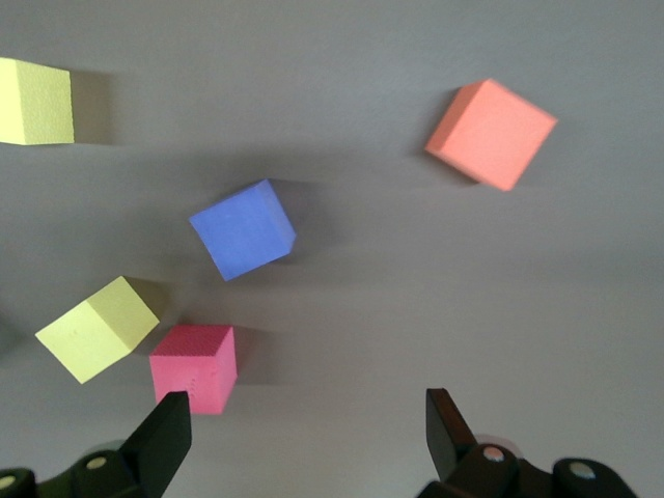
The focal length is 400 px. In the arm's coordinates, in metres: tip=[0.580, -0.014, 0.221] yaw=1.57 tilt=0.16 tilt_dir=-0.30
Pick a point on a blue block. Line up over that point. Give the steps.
Blue block: at (245, 230)
Where the gripper would land: (331, 248)
Gap right in the picture ≈ -0.066 m
Gap up in the picture ≈ 0.031 m
Picture right, in the arm's axes = (cos(yaw), sin(yaw)) = (cos(1.57), sin(1.57)) = (0.001, 1.000)
Picture up, in the arm's axes = (-sin(yaw), cos(yaw)) = (-1.000, 0.001)
Move = gap right × picture right + gap up × picture up = -0.066 × (0.001, 1.000) + 0.031 × (-1.000, 0.001) = (-0.031, -0.066) m
New position = tip + move = (0.580, -0.014) + (-0.031, -0.066) = (0.549, -0.080) m
Distance to move = √((-0.031)² + (-0.066)²) = 0.073 m
Lined up to begin with (within 0.02 m)? 0.073 ≥ 0.02, so no
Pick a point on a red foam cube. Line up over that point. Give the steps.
Red foam cube: at (192, 362)
Where the gripper would land: (331, 248)
Gap right in the picture ≈ -0.124 m
Gap up in the picture ≈ -0.090 m
Picture right, in the arm's axes = (cos(yaw), sin(yaw)) = (cos(1.57), sin(1.57)) = (0.001, 1.000)
Picture up, in the arm's axes = (-sin(yaw), cos(yaw)) = (-1.000, 0.001)
Move = gap right × picture right + gap up × picture up = -0.124 × (0.001, 1.000) + (-0.090) × (-1.000, 0.001) = (0.090, -0.124) m
New position = tip + move = (0.580, -0.014) + (0.090, -0.124) = (0.670, -0.138) m
Distance to move = √(0.090² + (-0.124)²) = 0.153 m
Lined up to begin with (within 0.02 m)? 0.153 ≥ 0.02, so no
